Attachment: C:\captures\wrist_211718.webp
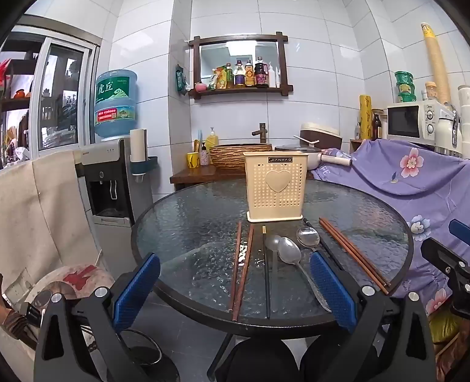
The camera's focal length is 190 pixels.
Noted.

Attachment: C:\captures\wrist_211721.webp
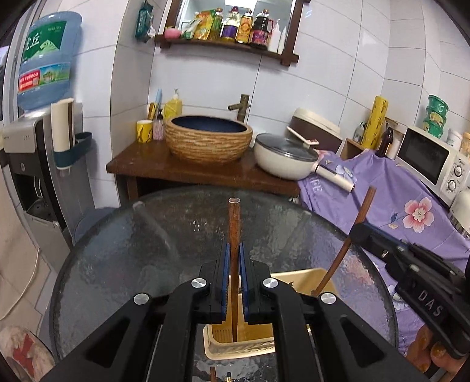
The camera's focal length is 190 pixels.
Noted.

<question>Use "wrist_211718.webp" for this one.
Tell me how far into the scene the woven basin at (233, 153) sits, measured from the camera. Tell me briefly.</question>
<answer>Somewhere near 98.2 centimetres.</answer>
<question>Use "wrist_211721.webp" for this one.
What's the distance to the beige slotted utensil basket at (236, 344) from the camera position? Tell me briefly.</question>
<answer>Close to 11.2 centimetres.</answer>
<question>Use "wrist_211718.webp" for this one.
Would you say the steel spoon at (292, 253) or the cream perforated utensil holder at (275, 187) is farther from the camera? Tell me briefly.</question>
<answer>The cream perforated utensil holder is the more distant one.</answer>
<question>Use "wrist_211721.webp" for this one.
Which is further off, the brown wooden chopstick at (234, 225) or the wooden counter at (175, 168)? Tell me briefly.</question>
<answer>I think the wooden counter.</answer>
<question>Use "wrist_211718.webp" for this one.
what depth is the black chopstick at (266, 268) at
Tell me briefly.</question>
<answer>Maybe 26.7 centimetres.</answer>
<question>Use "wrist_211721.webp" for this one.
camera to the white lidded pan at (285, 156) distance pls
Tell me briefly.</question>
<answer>Close to 66.7 centimetres.</answer>
